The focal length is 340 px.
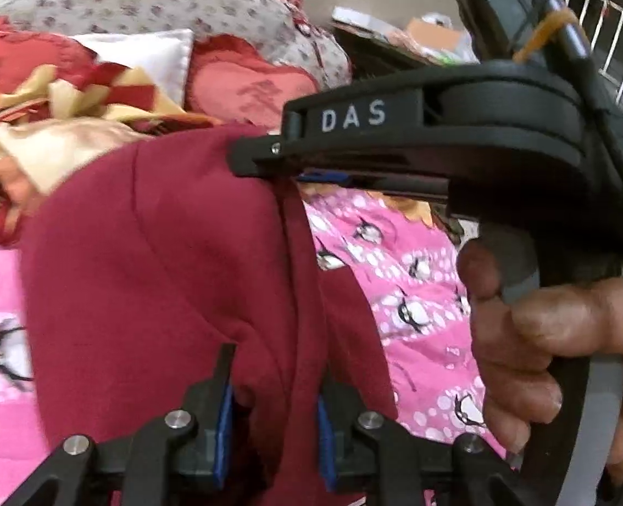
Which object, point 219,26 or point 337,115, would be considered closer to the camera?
point 337,115

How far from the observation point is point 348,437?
0.08 m

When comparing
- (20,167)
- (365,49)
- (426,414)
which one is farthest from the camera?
(365,49)

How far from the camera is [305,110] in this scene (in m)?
0.09

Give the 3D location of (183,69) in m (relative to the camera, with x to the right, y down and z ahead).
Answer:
(-0.280, -0.427, 0.650)

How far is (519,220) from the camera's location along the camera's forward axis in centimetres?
8.5

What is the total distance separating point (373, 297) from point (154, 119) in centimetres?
30.9

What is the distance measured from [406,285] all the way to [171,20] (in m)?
0.78

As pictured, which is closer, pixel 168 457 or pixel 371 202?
pixel 168 457

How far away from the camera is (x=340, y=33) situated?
3.739ft

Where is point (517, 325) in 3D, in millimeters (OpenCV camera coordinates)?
(57, 19, 78)

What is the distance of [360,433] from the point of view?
7.8 centimetres

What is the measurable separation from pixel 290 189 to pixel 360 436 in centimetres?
10.2

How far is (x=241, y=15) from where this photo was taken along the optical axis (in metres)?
0.72

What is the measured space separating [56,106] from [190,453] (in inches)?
17.79

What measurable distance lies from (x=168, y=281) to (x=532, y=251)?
5.24 inches

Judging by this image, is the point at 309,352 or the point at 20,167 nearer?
the point at 309,352

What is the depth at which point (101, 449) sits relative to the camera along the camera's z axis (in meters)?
0.06

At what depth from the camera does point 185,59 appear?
64.6 centimetres

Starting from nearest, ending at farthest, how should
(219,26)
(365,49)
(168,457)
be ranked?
(168,457)
(219,26)
(365,49)

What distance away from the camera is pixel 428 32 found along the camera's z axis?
1.23 metres

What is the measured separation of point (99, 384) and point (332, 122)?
119 millimetres

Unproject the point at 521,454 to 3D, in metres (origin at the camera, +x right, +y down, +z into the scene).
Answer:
(0.074, 0.066, 0.082)
